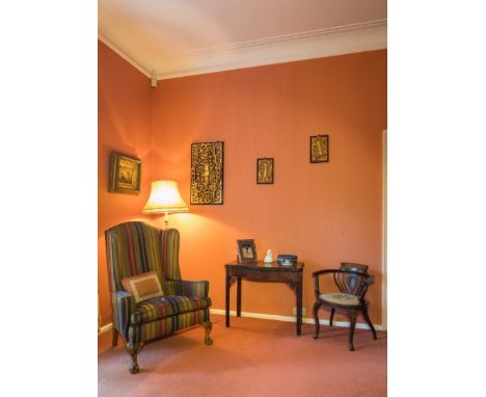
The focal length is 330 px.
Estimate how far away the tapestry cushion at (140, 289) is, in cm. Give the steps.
Endpoints: (124, 288), (158, 277)
True size: about 32.0 cm
Apparent size = sqrt((158 - 124)^2 + (288 - 277)^2) = 36 px
Distance from the camera = focal length * true size / apparent size = 330 * 32.0 / 36 = 293.3 cm
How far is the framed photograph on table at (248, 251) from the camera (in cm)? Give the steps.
Endpoints: (246, 238), (246, 261)
True size: about 25.2 cm
Apparent size = 261 - 238 = 23 px
Distance from the camera = focal length * true size / apparent size = 330 * 25.2 / 23 = 361.6 cm
